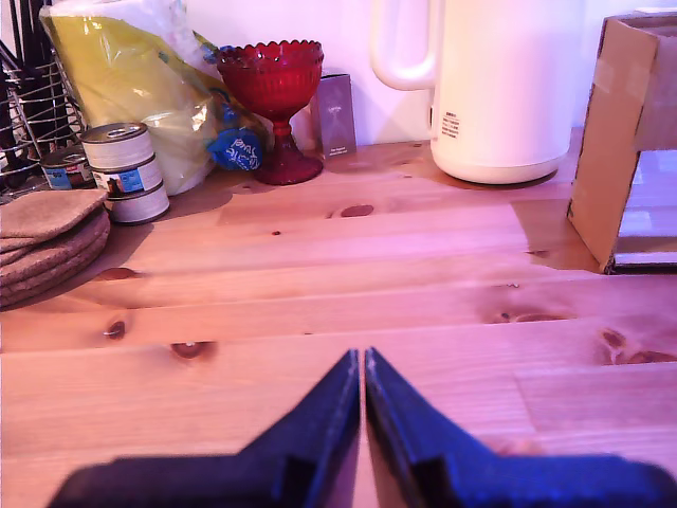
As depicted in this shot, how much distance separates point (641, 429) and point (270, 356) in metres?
0.216

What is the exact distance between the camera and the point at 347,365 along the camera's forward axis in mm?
119

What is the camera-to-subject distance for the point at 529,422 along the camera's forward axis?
258mm

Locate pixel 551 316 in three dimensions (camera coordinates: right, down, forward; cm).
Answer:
(14.3, 4.0, 32.6)

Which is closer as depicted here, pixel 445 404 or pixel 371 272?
pixel 445 404

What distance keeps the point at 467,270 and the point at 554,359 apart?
0.107m

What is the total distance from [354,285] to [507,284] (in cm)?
11.6

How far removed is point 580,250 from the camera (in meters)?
0.391

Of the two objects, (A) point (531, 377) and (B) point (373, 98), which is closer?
(A) point (531, 377)

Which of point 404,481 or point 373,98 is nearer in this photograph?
point 404,481

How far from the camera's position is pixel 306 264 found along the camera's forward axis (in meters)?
0.414

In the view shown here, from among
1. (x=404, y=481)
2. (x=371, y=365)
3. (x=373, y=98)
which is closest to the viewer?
(x=404, y=481)

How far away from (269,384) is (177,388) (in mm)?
58

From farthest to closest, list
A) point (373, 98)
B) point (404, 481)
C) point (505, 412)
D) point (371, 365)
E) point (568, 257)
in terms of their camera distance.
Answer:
point (373, 98), point (568, 257), point (505, 412), point (371, 365), point (404, 481)

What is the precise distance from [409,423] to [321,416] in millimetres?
17

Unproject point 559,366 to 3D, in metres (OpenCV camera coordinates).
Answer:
(0.131, 0.065, 0.289)

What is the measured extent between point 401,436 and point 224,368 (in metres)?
0.249

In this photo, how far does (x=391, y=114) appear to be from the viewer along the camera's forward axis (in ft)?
2.111

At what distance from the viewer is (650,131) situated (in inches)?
11.66

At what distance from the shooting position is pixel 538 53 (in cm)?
42.4

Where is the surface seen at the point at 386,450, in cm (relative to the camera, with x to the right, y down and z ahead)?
(0.8, 3.6, 9.0)

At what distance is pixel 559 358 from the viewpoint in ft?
0.966

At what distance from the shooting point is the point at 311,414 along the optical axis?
0.093 metres
